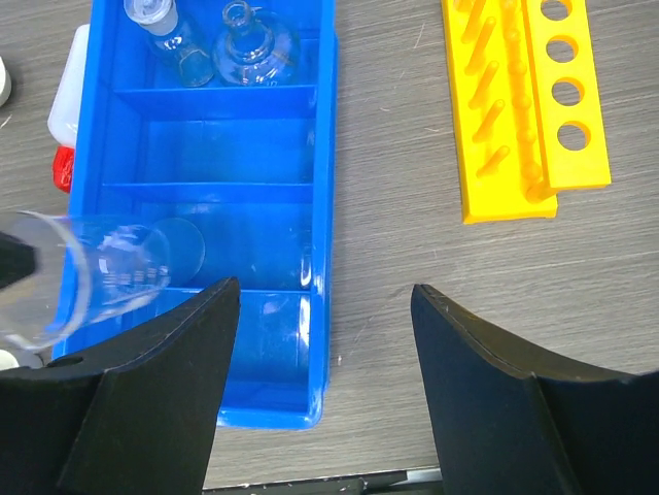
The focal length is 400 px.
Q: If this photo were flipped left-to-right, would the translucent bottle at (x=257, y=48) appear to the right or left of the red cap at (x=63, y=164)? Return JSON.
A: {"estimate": "left"}
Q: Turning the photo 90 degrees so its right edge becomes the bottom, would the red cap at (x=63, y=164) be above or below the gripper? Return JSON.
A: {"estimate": "above"}
